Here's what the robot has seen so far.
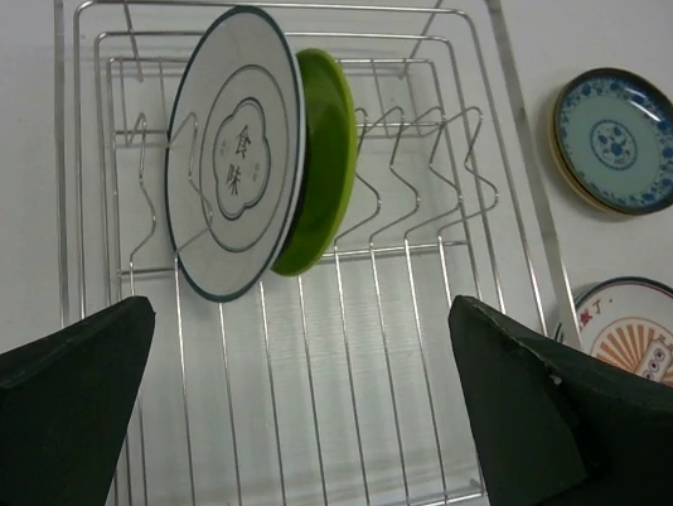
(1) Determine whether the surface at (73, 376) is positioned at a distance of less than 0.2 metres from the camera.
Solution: yes
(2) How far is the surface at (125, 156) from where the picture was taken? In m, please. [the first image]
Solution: 0.370 metres from the camera.
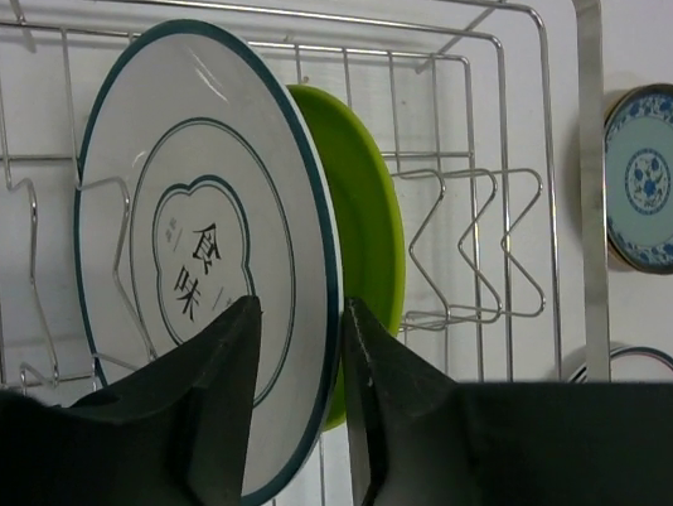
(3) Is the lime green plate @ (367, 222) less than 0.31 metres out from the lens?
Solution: yes
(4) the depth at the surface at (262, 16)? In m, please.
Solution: Roughly 0.282 metres from the viewpoint.
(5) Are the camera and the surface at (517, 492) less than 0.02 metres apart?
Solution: no
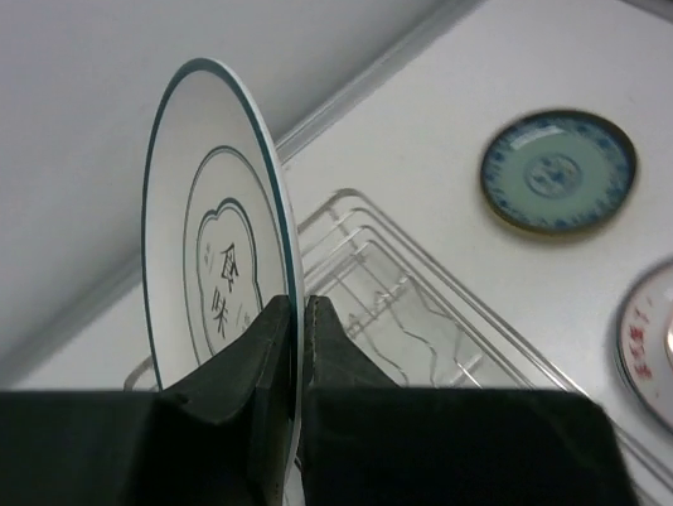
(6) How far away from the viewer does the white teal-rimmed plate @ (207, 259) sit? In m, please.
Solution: It's 0.205 metres away.
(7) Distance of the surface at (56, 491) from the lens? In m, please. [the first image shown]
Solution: Roughly 0.093 metres.
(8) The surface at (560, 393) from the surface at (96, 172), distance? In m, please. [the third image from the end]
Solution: Looks like 0.366 metres.
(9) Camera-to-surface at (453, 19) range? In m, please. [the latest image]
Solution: The depth is 0.682 metres.
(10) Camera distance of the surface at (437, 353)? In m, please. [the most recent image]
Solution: Estimated at 0.487 metres.
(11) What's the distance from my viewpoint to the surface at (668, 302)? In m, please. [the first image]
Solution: Roughly 0.445 metres from the viewpoint.
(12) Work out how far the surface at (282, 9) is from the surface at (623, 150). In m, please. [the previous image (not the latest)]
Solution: Straight line: 0.279 metres.
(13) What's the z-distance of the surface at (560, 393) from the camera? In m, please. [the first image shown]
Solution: It's about 0.082 metres away.
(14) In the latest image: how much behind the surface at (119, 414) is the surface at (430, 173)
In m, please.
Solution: 0.543 metres.
